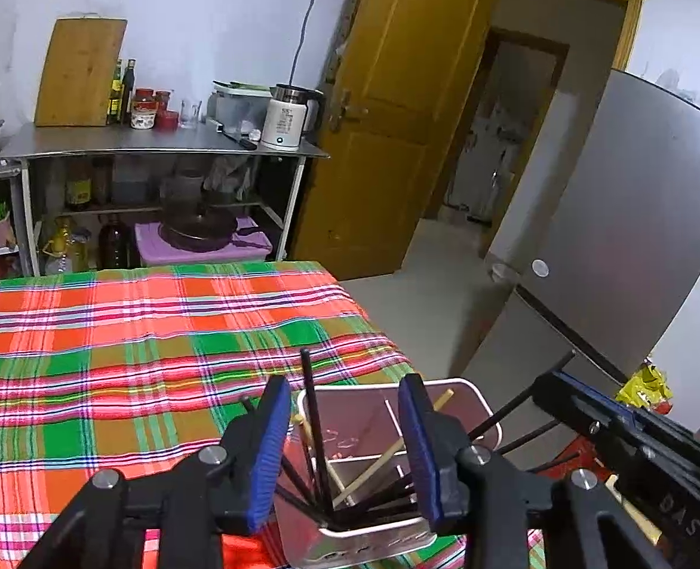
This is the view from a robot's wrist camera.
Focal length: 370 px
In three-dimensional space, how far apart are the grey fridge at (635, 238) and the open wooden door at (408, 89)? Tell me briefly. Somewhere around 1.167 meters.
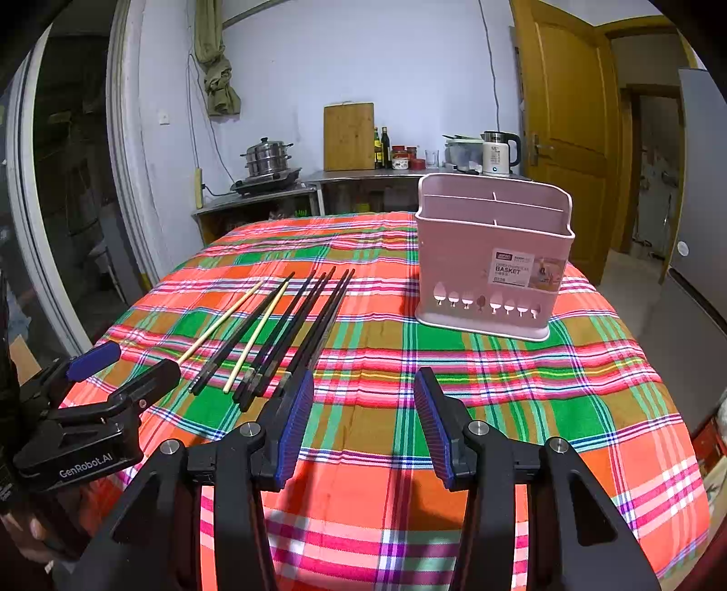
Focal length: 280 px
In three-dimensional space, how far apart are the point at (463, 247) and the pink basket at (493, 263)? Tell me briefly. Somewhere around 0.030 meters.
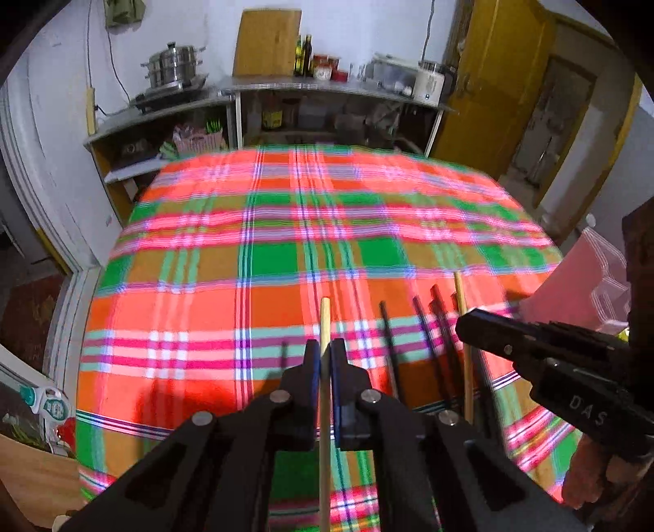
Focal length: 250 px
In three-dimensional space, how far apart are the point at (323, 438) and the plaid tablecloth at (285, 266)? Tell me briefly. Somewhere around 0.166 meters.
